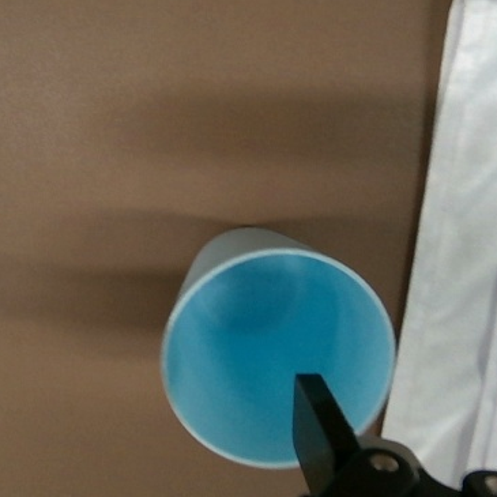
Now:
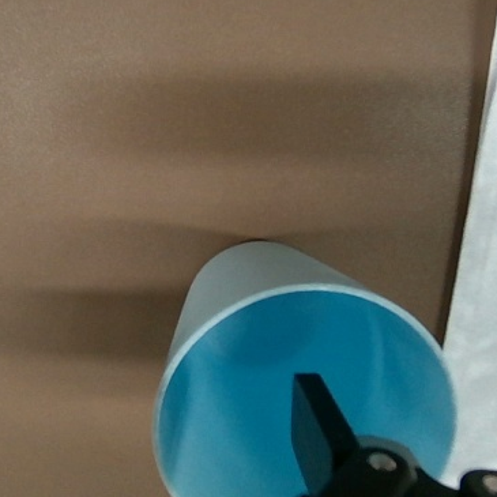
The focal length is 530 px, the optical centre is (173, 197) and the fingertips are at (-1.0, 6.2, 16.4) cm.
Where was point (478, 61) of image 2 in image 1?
[430, 79]
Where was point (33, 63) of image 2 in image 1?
[64, 79]
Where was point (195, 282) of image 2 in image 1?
[195, 262]
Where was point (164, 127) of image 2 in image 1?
[172, 132]
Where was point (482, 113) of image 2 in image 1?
[433, 122]
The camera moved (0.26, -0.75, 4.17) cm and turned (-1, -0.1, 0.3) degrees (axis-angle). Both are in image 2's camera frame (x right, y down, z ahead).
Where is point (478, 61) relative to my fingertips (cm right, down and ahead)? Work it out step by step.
Match in image 1: (430, 79)
Lens distortion: small
With the camera's turn undone = (430, 79) rotated by (1, 0.1, -0.3) degrees = (432, 68)
Shift in x = 432 − 478 = -46 px
Pixels from centre = 432 − 173 = 259 px
Depth = (focal length × move right − pixels from centre × move ahead) / shift = (530 × 0.26 − 259 × 4.17) / (-46) = (137.8 − 1080.03) / (-46) = -942.23 / (-46) = 20.5 cm
Right of the camera ≈ 12.0 cm
Down from the camera ≈ -5.3 cm
From the fingertips = (right, down, depth) − fingertips = (12.0, -5.3, 20.5) − (-1.0, 6.2, 16.4) = (13.0, -11.5, 4.1) cm
Would the fingertips close on that exact spot? no
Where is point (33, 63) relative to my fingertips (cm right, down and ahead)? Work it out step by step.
Match in image 1: (64, 79)
Lens distortion: small
With the camera's turn undone = (64, 79) rotated by (1, 0.1, -0.3) degrees = (64, 70)
Shift in x = 64 − 33 = 31 px
Pixels from centre = 64 − 173 = -109 px
Depth = (focal length × move right − pixels from centre × move ahead) / shift = (530 × 0.26 − (-109) × 4.17) / 31 = (137.8 − (-454.53)) / 31 = 592.33 / 31 = 19.1 cm
Right of the camera = (x − centre x) × depth / focal length = (33 − 173) × 19.1 / 530 = -5.0 cm
Down from the camera = (y − centre y) × depth / focal length = (63 − 197) × 19.1 / 530 = -4.8 cm
From the fingertips = (right, down, depth) − fingertips = (-5.0, -4.8, 19.1) − (-1.0, 6.2, 16.4) = (-4.0, -11.0, 2.7) cm
Would the fingertips close on that exact spot? no
